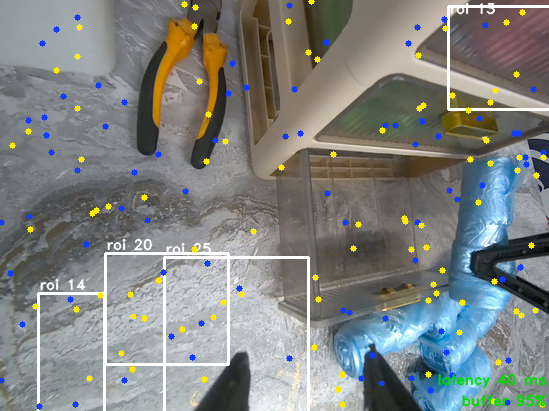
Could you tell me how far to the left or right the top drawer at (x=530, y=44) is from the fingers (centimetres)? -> Estimate: 8.5cm to the right.
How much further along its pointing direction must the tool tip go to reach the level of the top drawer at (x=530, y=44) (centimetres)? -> Around 5.7cm to go.
